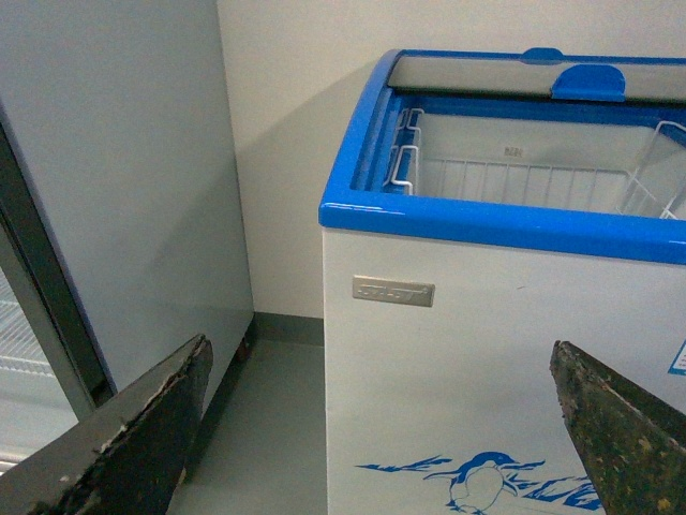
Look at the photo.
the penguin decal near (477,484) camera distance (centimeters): 49.6
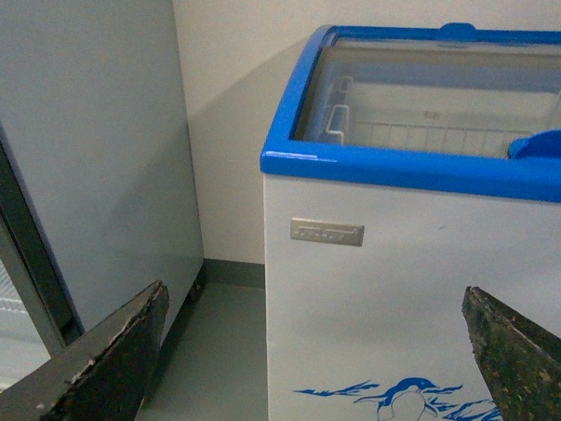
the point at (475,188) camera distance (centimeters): 30.6
